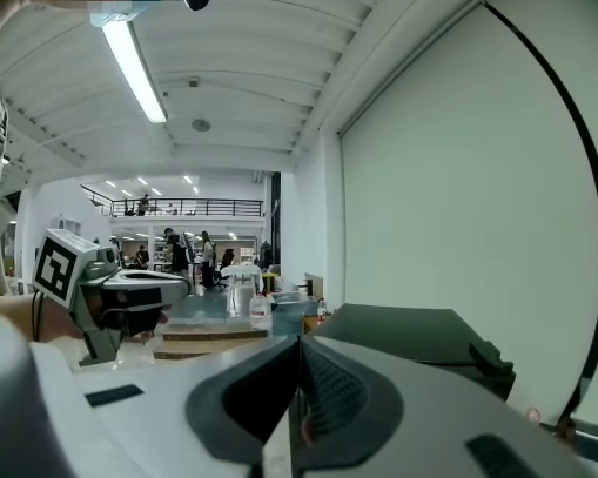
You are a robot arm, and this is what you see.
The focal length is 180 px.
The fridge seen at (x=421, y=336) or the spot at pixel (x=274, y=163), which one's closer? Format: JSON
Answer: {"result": "fridge seen at (x=421, y=336)"}
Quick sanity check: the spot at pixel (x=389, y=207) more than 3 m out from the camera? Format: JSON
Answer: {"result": false}
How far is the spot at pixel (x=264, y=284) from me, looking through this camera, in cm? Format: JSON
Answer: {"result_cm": 377.5}
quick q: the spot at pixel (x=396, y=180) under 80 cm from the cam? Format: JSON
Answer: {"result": false}
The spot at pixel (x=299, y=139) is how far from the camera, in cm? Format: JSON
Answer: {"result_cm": 241.0}
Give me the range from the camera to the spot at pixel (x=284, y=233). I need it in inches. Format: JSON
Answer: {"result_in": 141.5}
